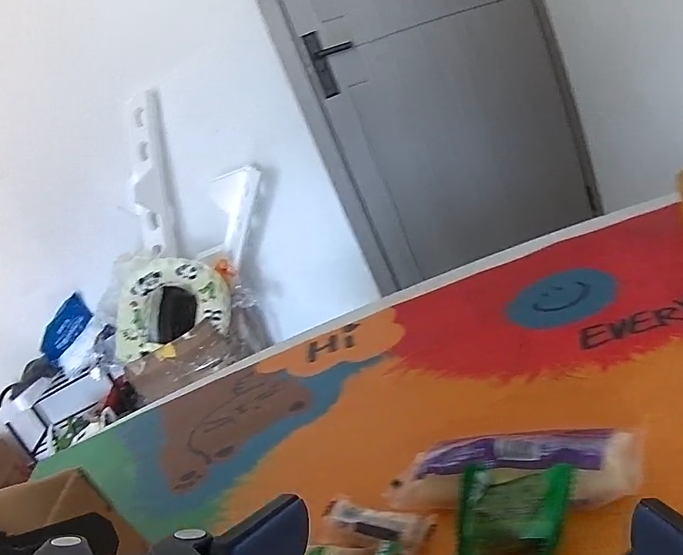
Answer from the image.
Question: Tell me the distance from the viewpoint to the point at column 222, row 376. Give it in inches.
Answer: about 24.0 in

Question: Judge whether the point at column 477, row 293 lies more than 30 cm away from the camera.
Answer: yes

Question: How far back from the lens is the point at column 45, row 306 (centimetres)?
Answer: about 210.9 cm

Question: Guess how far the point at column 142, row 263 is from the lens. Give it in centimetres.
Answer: about 172.1 cm

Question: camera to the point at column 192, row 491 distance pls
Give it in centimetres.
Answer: about 43.2 cm

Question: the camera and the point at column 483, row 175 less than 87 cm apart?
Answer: no

